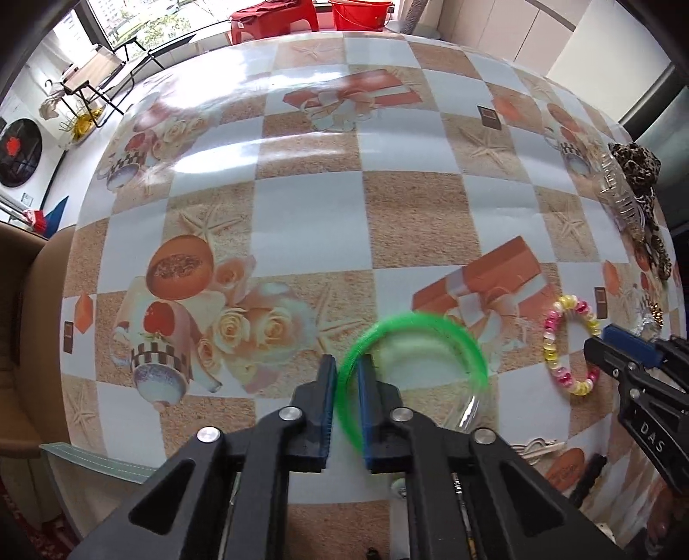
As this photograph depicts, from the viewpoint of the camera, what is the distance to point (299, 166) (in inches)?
5.91

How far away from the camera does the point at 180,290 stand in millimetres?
134

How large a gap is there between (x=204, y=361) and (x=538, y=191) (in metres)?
0.255

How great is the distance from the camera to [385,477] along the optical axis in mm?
116

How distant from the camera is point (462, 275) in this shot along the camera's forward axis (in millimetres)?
139

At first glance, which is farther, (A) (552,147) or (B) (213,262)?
(A) (552,147)

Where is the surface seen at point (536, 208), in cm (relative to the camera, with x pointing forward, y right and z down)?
(15.1, 13.8, -6.3)

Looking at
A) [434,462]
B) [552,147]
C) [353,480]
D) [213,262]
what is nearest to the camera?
[434,462]

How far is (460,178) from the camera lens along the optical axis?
0.499 ft

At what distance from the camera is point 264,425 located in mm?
68

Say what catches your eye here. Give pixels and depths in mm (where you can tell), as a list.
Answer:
- small silvery chain (538,448)
- checkered tabletop (310,216): 144 mm
- green bangle (431,328)
- pink-and-yellow beaded bracelet (569,345)

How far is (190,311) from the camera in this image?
13.2 centimetres

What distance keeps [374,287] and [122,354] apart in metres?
0.167

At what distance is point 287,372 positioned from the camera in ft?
0.417

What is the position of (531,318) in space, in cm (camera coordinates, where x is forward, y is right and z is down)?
(13.5, 11.3, 1.5)

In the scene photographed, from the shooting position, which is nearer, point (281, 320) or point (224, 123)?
point (281, 320)

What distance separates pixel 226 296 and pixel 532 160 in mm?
248

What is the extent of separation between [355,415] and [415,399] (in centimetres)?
3.2
